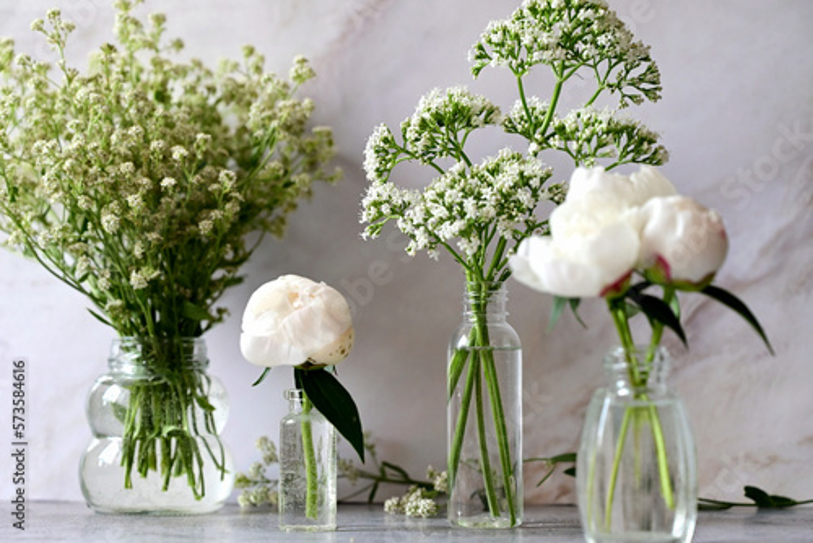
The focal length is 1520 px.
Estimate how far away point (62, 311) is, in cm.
106.8
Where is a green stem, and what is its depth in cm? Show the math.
Position in the image: (493, 399)
Opposite edges: (477, 283), (511, 524)
Apparent size = √((511 − 477)² + (524 − 283)²) = 243 px
True size ≈ 13.9 cm
Depth = focal length × true size ÷ apparent size = 1520 × 13.9 ÷ 243 = 86.9 cm
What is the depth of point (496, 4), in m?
1.04
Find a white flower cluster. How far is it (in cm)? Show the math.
Position in the image: (464, 205)
Opposite edges: (363, 220), (547, 191)
Apparent size = √((547 − 363)² + (220 − 191)²) = 186 px
True size ≈ 10.4 cm
Depth = focal length × true size ÷ apparent size = 1520 × 10.4 ÷ 186 = 85.0 cm
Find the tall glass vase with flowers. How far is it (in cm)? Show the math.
Position in the image: (313, 399)
Opposite edges: (293, 275), (319, 529)
Apparent size = √((319 − 293)² + (529 − 275)²) = 255 px
True size ≈ 14.5 cm
Depth = focal length × true size ÷ apparent size = 1520 × 14.5 ÷ 255 = 86.4 cm
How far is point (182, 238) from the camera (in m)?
0.96
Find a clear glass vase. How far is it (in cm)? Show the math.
Position in the image: (483, 413)
Opposite edges: (483, 283), (486, 527)
Apparent size = √((486 − 483)² + (527 − 283)²) = 244 px
True size ≈ 14.0 cm
Depth = focal length × true size ÷ apparent size = 1520 × 14.0 ÷ 244 = 87.2 cm
